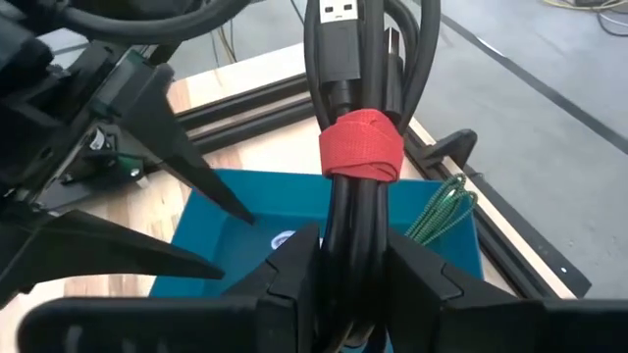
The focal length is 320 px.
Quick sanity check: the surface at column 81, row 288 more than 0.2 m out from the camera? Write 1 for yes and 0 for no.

1

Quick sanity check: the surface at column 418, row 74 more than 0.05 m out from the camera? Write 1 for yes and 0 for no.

1

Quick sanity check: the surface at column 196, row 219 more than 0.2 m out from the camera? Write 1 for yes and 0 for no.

1

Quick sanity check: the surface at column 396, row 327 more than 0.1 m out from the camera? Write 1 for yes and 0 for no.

0

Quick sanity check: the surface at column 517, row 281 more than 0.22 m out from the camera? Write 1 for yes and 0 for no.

1

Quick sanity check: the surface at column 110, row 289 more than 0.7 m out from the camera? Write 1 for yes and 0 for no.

0

